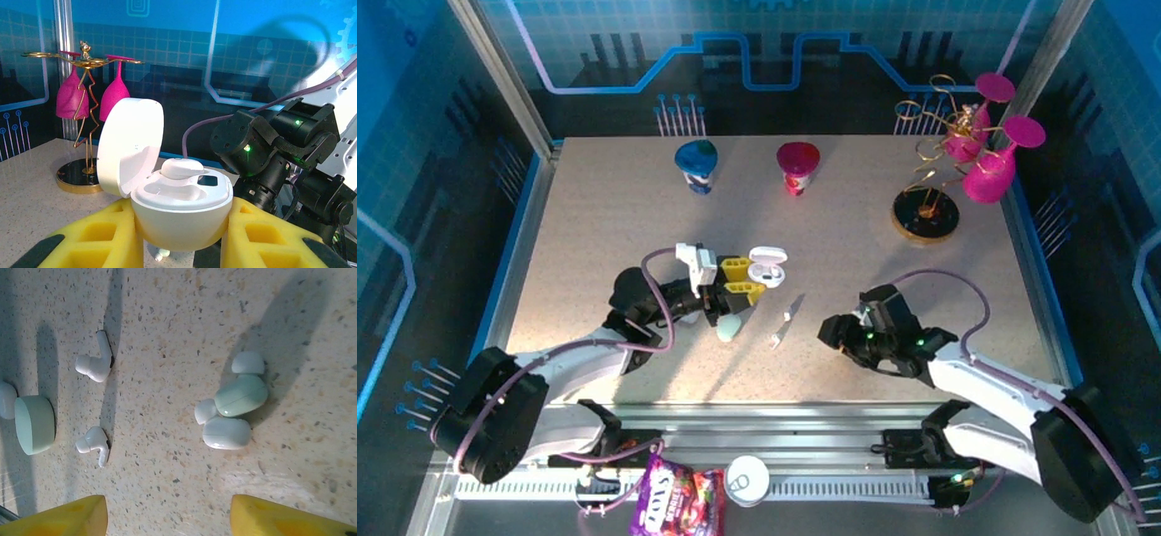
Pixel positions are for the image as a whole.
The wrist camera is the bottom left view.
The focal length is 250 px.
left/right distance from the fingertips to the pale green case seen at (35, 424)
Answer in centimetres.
left: 11.9 centimetres

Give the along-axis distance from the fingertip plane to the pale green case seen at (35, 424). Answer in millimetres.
approximately 129 millimetres

